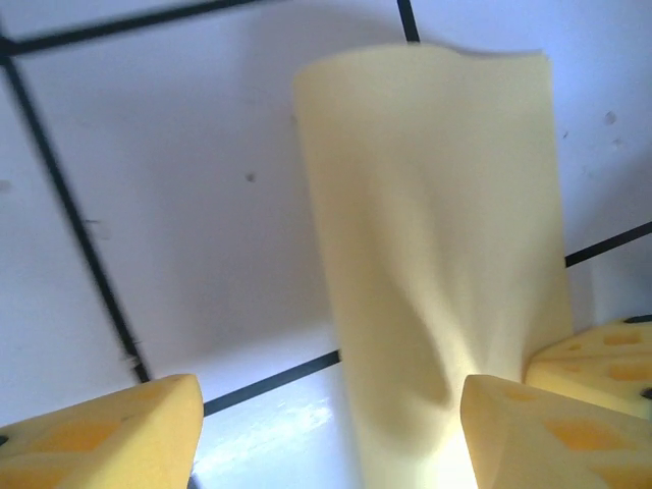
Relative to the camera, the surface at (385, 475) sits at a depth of 13 centimeters.
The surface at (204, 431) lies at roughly 11 centimeters from the camera.
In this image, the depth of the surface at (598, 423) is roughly 7 centimeters.
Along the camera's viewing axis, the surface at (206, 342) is 11 centimeters out.
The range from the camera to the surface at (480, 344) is 13 centimeters.
